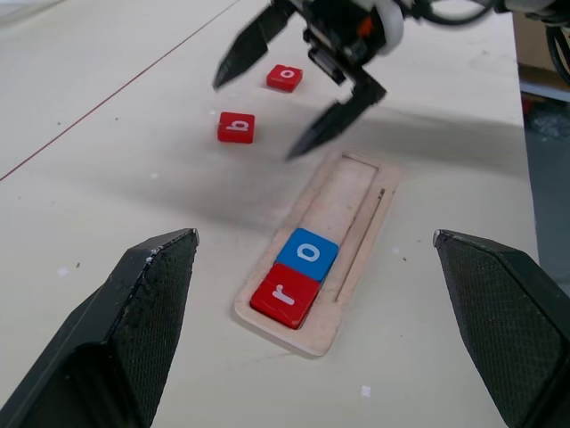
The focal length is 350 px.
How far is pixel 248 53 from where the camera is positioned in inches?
9.82

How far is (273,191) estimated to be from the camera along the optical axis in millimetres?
264

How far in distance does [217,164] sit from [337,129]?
0.100 meters

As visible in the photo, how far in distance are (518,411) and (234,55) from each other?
0.818 ft

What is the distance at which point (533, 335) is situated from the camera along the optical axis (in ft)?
0.208

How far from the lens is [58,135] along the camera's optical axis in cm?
28.2

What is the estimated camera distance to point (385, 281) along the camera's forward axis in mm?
218

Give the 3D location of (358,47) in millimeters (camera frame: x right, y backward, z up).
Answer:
(46, -215, 104)

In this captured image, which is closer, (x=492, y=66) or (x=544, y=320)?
(x=544, y=320)

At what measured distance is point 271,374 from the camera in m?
0.179

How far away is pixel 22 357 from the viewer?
17.1cm

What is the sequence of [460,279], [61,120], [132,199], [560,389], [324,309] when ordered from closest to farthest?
[560,389]
[460,279]
[324,309]
[132,199]
[61,120]

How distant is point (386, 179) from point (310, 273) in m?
0.111

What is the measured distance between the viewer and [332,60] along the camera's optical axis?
23.5 centimetres

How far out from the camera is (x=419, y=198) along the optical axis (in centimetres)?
26.8

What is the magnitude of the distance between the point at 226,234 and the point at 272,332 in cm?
7.3

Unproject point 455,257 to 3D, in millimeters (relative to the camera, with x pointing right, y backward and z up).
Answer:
(43, -88, -10)

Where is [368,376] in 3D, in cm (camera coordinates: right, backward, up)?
(4.3, -17.9, -8.2)

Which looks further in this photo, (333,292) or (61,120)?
(61,120)

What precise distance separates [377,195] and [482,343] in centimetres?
19.1

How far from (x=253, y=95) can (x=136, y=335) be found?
0.313 meters

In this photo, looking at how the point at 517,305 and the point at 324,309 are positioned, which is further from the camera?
the point at 324,309

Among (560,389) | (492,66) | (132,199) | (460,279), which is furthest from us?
(492,66)
